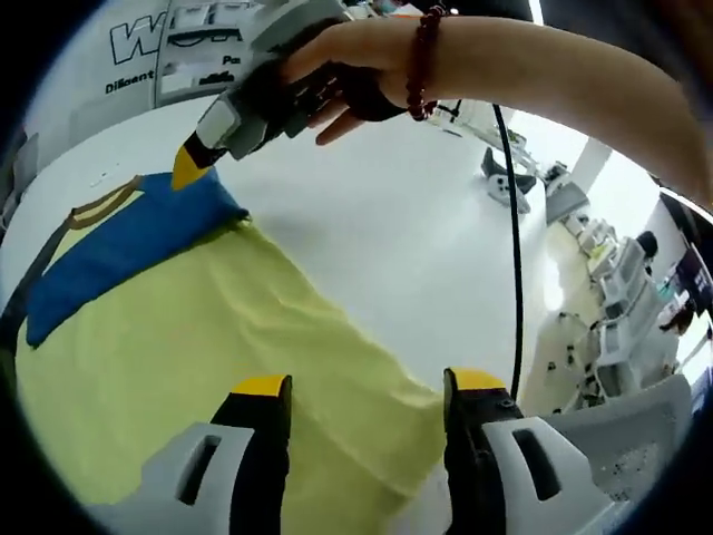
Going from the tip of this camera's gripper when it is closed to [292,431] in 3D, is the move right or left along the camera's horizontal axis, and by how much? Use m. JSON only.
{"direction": "left", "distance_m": 0.036}

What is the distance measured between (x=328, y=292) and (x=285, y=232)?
73mm

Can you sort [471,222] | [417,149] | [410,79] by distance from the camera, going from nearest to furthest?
[410,79]
[471,222]
[417,149]

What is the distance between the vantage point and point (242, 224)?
0.639 ft

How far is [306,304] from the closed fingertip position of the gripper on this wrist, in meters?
0.058

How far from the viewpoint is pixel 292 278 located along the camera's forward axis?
0.572 feet

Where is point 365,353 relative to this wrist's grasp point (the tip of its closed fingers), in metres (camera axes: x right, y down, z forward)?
(0.005, 0.007, 0.026)

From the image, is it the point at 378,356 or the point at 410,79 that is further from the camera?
the point at 378,356

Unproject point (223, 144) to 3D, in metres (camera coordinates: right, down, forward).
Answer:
(-0.092, -0.082, 0.121)

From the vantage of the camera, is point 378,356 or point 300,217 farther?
point 300,217

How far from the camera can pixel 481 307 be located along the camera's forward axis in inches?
8.23

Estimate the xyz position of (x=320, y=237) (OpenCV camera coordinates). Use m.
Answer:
(-0.038, -0.027, 0.212)

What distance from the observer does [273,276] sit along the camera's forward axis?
0.557 ft

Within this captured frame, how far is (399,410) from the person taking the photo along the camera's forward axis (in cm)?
12.8

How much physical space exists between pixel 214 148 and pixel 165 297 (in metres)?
0.111

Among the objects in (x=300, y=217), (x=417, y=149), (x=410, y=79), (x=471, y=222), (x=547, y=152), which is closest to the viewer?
(x=410, y=79)

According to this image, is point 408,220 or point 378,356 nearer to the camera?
point 378,356

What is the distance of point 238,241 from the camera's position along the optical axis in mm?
182

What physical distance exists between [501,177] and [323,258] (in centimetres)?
47.8

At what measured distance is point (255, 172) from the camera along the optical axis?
26.4 centimetres

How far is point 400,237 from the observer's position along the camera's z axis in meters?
0.245

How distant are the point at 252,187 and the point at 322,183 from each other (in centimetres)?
8.7

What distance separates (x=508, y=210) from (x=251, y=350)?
0.529 m

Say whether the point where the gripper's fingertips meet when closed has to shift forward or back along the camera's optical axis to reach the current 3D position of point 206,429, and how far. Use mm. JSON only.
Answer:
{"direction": "back", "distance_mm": 72}

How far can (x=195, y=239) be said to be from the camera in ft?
0.549

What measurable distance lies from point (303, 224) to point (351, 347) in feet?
0.412

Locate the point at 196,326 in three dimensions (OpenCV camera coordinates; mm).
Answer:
(-109, 38, 124)
